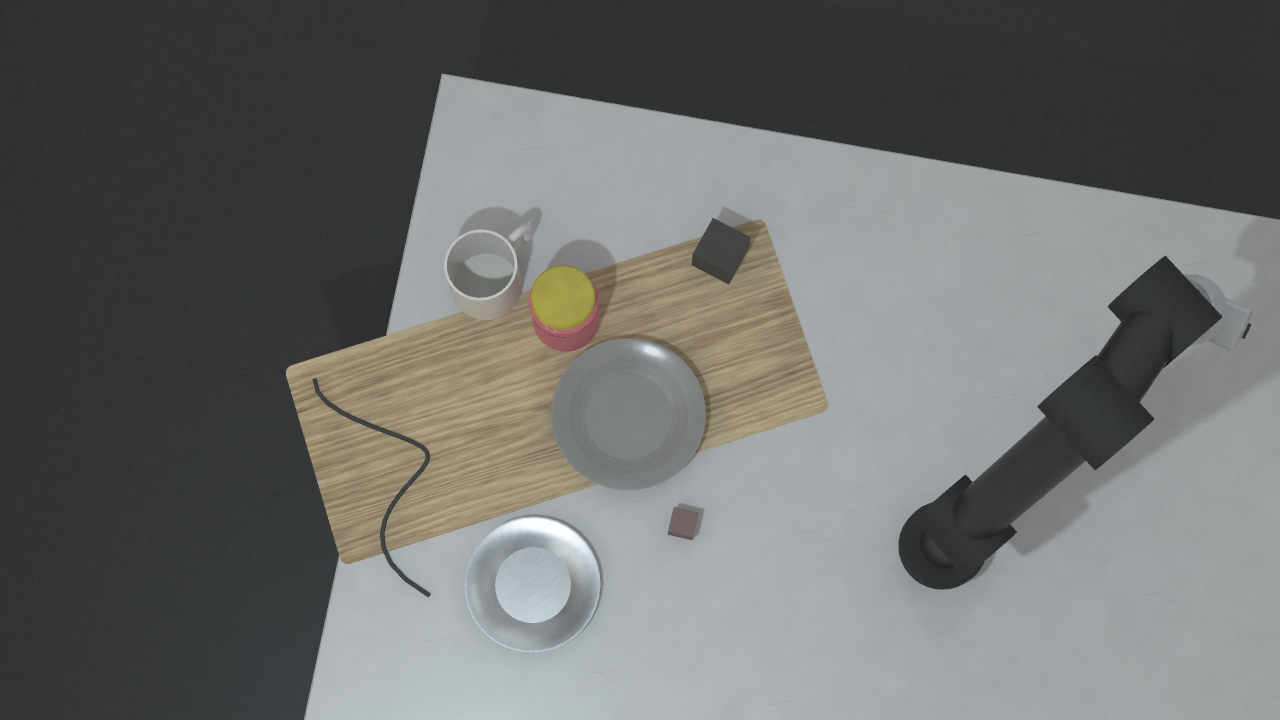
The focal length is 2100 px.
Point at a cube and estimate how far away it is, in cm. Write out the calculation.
Location: (720, 251)
Endpoints: (708, 273), (733, 228)
Apparent span = √((733 - 708)² + (273 - 228)²) = 51 px
Real span ≈ 5.7 cm
Depth = focal length × real span / apparent span = 2100 × 5.7 / 51 = 234.7 cm
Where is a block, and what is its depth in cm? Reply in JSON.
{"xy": [682, 523], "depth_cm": 232.0}
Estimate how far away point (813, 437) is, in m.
2.369
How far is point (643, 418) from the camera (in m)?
2.367
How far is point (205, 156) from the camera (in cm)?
308.4
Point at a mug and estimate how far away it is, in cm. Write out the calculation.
Location: (486, 271)
Endpoints: (474, 317), (491, 231)
Apparent span = √((491 - 474)² + (317 - 231)²) = 88 px
Real span ≈ 9.8 cm
Depth = focal length × real span / apparent span = 2100 × 9.8 / 88 = 233.9 cm
